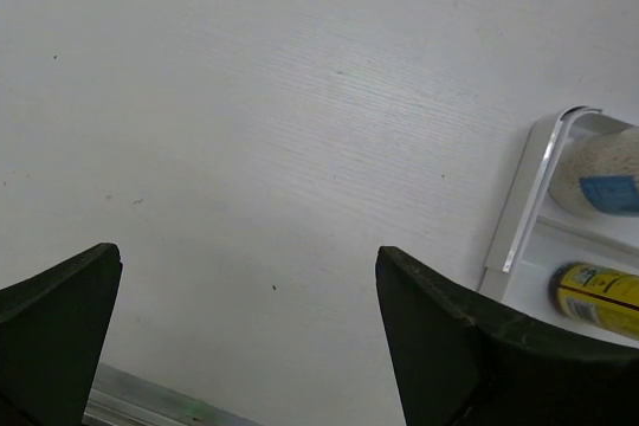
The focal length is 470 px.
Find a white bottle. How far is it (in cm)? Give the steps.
Pixel: (600, 175)
Edges: (599, 136), (599, 212)
Size in pixels = 212 - 136 = 76 px
Real size ≈ 5.2 cm
Distance from the camera = focal length · real size / size in pixels = 470 · 5.2 / 76 = 32.2 cm
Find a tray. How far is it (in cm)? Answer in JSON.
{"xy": [540, 237], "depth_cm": 36.0}
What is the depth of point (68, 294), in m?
0.113
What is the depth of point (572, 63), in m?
0.368
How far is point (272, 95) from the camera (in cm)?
38.3
